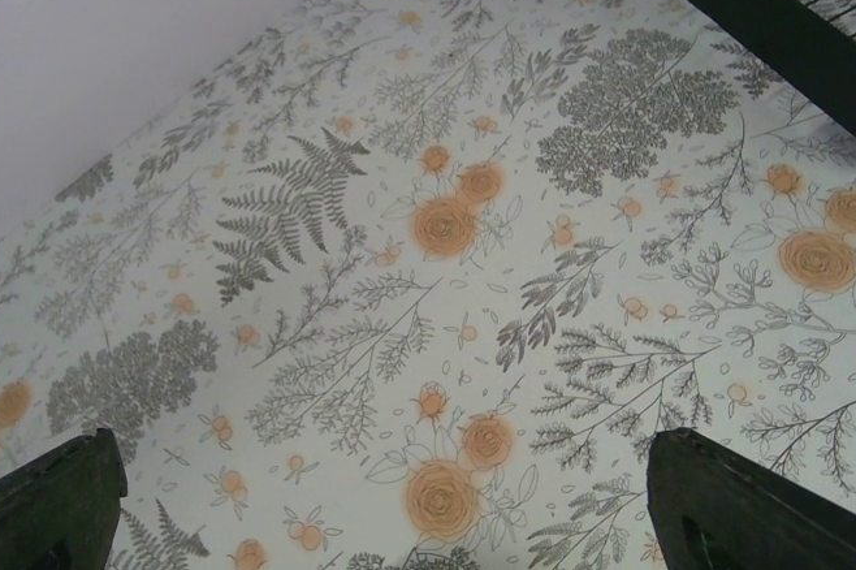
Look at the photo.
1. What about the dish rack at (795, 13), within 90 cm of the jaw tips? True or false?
True.
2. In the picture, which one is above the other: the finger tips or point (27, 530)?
In the picture, the finger tips are above point (27, 530).
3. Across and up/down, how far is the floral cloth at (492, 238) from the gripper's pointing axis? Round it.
In the tool frame, pointing the fingers straight at the floral cloth at (492, 238) calls for a shift of 8 cm to the right and 7 cm down.
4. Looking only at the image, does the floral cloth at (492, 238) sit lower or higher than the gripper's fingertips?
The floral cloth at (492, 238) is higher in the image.
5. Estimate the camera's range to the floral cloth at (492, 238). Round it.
Maybe 37 cm.
